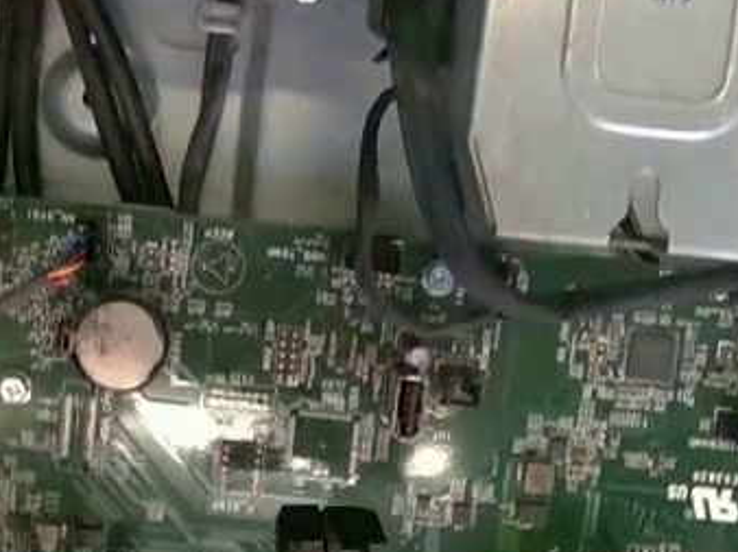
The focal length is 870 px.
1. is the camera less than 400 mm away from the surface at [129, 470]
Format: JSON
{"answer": true}
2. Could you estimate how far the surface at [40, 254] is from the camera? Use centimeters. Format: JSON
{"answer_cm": 19.4}
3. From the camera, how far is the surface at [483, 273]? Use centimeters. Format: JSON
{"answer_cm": 14.6}
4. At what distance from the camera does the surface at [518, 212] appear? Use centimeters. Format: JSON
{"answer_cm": 11.9}
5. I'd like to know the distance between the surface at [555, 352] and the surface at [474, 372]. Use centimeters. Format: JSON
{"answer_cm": 2.0}
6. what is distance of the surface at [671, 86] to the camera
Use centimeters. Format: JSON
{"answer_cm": 11.9}
